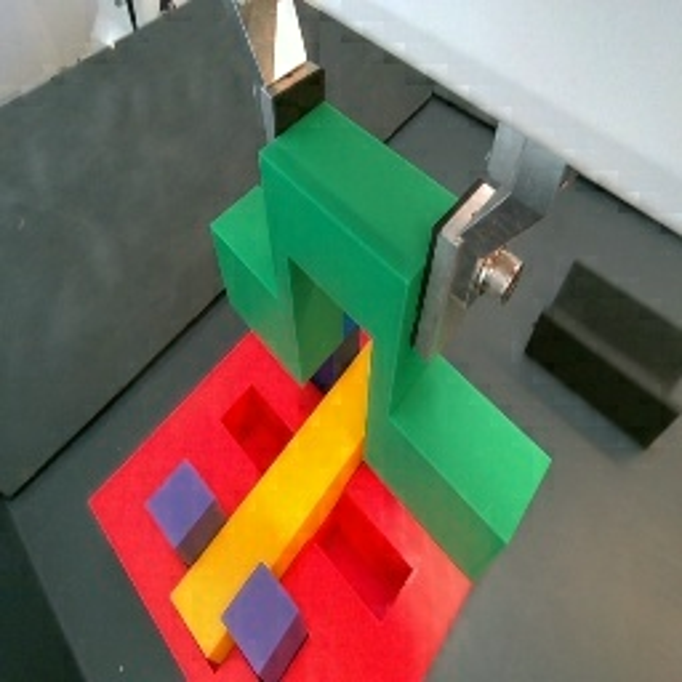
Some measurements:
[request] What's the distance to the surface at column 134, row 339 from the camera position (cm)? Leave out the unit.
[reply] 41.0
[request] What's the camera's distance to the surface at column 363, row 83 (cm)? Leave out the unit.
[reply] 54.9
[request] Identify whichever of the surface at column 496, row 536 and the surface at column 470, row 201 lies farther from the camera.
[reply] surface at column 496, row 536
